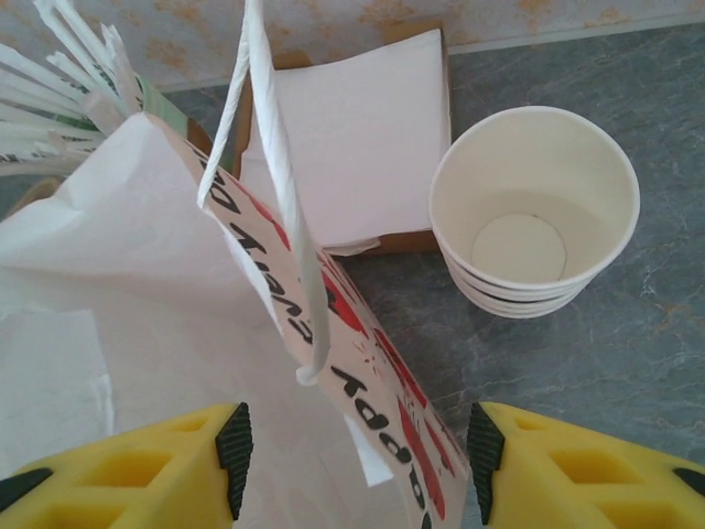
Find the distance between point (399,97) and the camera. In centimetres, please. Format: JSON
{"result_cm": 40.6}

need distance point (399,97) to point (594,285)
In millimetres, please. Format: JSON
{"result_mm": 240}

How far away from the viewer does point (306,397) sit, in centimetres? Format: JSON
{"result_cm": 38.4}

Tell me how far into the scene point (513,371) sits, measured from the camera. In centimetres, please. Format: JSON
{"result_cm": 35.1}

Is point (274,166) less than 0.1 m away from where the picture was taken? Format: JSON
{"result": true}

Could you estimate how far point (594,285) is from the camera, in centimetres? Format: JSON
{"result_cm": 34.9}

